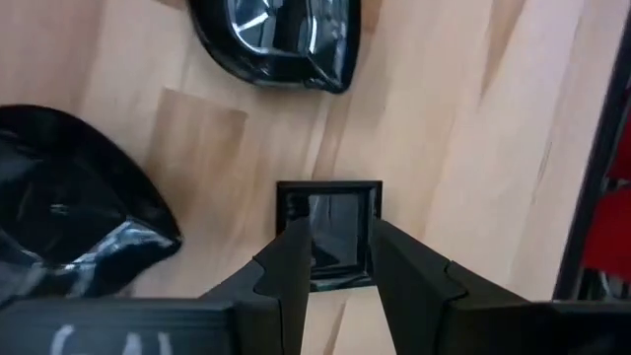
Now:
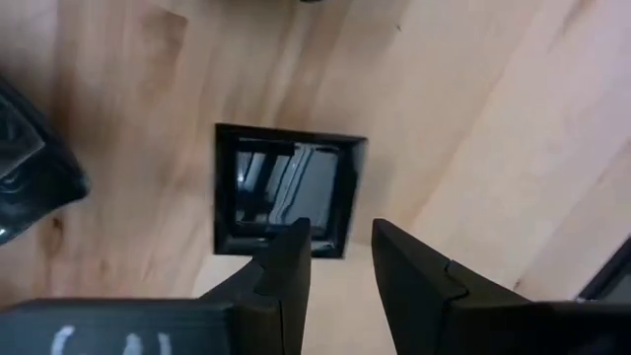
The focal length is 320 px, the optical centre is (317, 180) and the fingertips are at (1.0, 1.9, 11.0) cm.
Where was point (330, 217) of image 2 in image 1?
[360, 251]
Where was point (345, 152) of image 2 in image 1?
[366, 192]
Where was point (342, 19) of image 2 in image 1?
[349, 105]
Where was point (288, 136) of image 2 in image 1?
[324, 185]
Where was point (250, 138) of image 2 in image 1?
[298, 190]
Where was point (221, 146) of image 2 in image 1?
[276, 199]
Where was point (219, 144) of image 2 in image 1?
[278, 196]
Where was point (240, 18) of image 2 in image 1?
[284, 109]
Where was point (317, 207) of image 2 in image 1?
[351, 244]
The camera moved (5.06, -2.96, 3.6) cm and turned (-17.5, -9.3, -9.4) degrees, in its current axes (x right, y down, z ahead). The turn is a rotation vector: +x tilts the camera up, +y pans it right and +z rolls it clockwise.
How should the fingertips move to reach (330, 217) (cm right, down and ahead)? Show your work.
In image 1: (360, 251)
Lens distortion: small
Without the rotation = (360, 251) rotated by (17.5, 9.3, 9.4) degrees = (409, 163)
Parallax in x = 409 - 330 = 79 px
Pixels from centre = 409 - 317 = 92 px
Depth = (focal length · move right - pixels from centre · move ahead) / parallax = (320 · 5.06 - 92 · 3.6) / 79 = (1619.2 - 331.2) / 79 = 1288 / 79 = 16.3 cm
Right of the camera = (x - centre x) · depth / focal length = (330 - 317) · 16.3 / 320 = 0.7 cm
Down from the camera = (y - centre y) · depth / focal length = (217 - 180) · 16.3 / 320 = 1.9 cm
Offset = (right, down, depth) - fingertips = (0.7, 1.9, 16.3) - (1.0, 1.9, 11.0) = (-0.3, 0.0, 5.3) cm
Would closing now pinch that exact spot? no
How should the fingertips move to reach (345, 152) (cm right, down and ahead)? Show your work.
In image 1: (366, 192)
Lens distortion: small
Without the rotation = (366, 192) rotated by (17.5, 9.3, 9.4) degrees = (429, 104)
Parallax in x = 429 - 345 = 84 px
Pixels from centre = 429 - 317 = 112 px
Depth = (focal length · move right - pixels from centre · move ahead) / parallax = (320 · 5.06 - 112 · 3.6) / 84 = (1619.2 - 403.2) / 84 = 1216 / 84 = 14.5 cm
Right of the camera = (x - centre x) · depth / focal length = (345 - 317) · 14.5 / 320 = 1.3 cm
Down from the camera = (y - centre y) · depth / focal length = (152 - 180) · 14.5 / 320 = -1.3 cm
Offset = (right, down, depth) - fingertips = (1.3, -1.3, 14.5) - (1.0, 1.9, 11.0) = (0.3, -3.2, 3.5) cm
Would closing now pinch that exact spot? no
